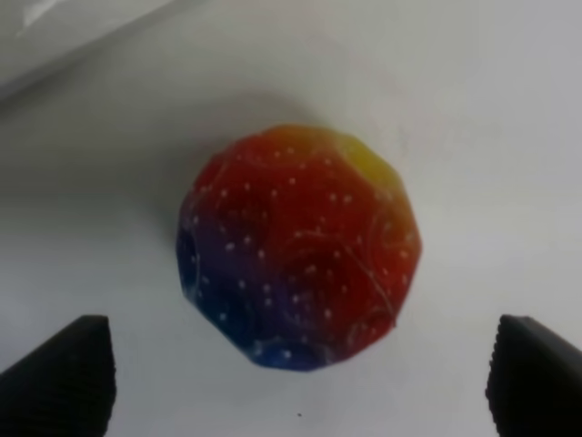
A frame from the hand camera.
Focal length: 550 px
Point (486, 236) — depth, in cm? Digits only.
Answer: 20.1
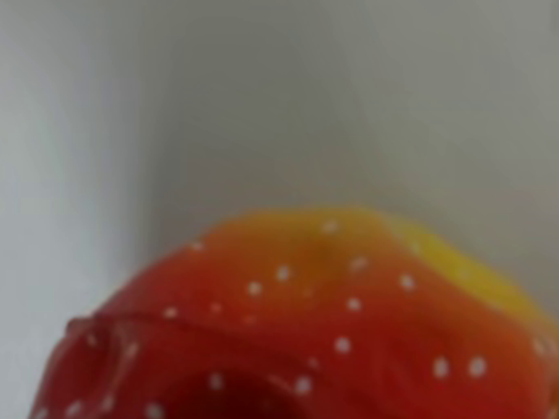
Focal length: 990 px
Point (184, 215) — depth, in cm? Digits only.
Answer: 15.1
